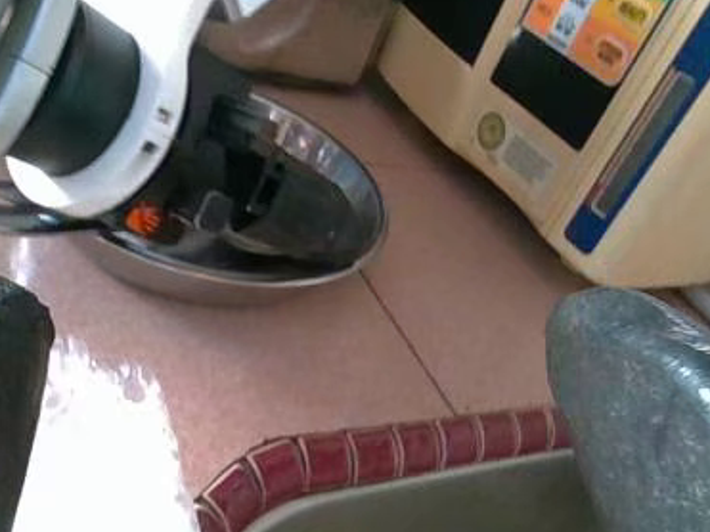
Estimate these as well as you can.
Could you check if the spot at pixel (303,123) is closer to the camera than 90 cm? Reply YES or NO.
YES.
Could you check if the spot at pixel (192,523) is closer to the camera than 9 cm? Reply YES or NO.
NO.
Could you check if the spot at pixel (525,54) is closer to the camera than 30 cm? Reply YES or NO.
NO.
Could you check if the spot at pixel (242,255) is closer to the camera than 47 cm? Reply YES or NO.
YES.
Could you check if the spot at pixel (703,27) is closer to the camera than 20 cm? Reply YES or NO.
NO.
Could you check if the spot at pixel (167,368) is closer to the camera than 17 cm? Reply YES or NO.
NO.
